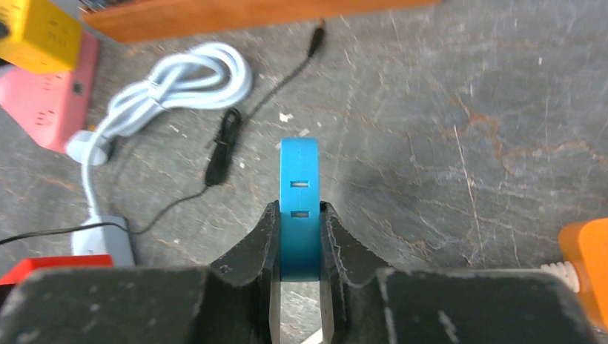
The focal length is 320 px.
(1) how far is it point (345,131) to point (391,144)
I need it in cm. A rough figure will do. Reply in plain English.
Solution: The direct distance between point (345,131) and point (391,144) works out to 3 centimeters.
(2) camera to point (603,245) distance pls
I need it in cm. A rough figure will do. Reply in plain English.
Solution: Relative to the camera, point (603,245) sits at a depth of 13 centimeters.
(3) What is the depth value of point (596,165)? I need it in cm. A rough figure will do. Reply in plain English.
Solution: Relative to the camera, point (596,165) sits at a depth of 16 centimeters.
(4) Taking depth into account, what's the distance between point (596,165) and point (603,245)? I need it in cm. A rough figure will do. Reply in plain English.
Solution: In the real scene, point (596,165) and point (603,245) are separated by 5 centimeters, point to point.
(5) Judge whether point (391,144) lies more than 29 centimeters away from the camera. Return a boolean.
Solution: false
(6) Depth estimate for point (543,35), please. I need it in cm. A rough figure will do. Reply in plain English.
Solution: Point (543,35) has a depth from the camera of 18 centimeters.
